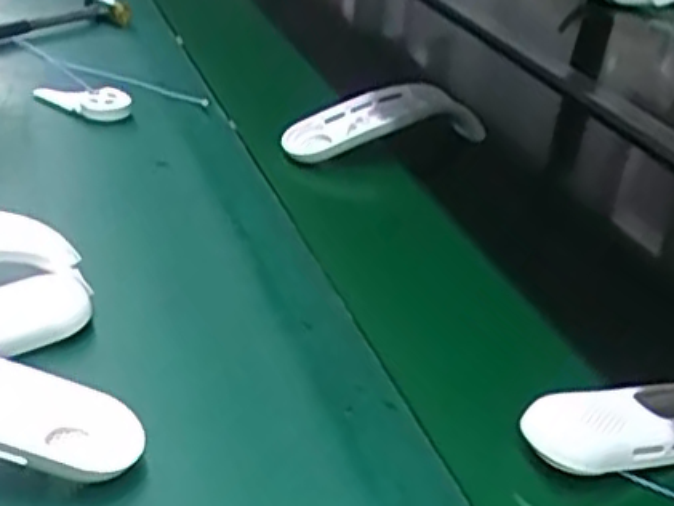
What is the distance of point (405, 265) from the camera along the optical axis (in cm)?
69.0

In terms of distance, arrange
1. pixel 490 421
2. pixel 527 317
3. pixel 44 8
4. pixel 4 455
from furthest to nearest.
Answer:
1. pixel 44 8
2. pixel 527 317
3. pixel 490 421
4. pixel 4 455

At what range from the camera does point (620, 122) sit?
0.95 metres

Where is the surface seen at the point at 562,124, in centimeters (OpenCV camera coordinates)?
(55.5, -31.7, 220.9)

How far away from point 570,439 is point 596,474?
0.02 meters

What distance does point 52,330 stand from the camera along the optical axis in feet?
1.67

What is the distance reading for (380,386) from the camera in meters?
0.50

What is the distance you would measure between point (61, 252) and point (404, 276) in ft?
0.84

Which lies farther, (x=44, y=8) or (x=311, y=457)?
(x=44, y=8)

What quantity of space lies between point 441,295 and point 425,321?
0.03 metres

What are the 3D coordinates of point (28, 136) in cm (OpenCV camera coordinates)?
(-27.4, -10.3, 79.1)

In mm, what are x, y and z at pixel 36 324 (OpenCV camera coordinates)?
(-172, 41, 510)

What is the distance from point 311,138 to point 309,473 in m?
0.42

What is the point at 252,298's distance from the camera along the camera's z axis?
589 mm

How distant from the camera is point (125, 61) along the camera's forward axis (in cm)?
97.0

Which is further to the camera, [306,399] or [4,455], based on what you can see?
[306,399]

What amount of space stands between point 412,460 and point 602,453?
96 millimetres

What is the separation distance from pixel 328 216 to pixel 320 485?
0.33 metres

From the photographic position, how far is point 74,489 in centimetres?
41.7

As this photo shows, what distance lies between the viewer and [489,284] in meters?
0.63

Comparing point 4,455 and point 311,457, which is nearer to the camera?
point 4,455

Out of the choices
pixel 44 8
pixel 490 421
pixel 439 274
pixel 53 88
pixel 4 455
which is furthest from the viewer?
pixel 44 8

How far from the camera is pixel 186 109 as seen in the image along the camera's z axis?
2.763ft
